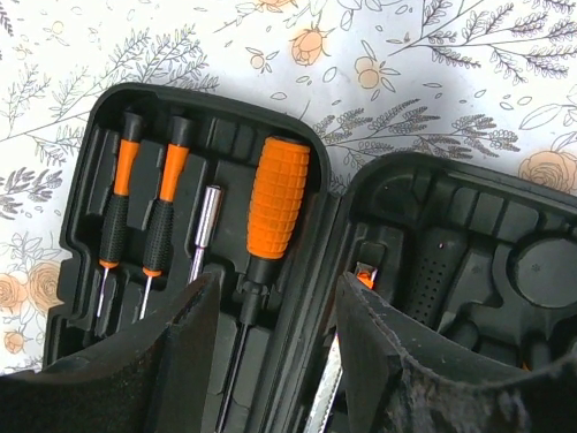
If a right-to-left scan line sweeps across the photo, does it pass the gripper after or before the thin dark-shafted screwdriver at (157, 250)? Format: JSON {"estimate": "before"}
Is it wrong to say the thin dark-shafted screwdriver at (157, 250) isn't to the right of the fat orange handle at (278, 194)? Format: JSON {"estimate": "no"}
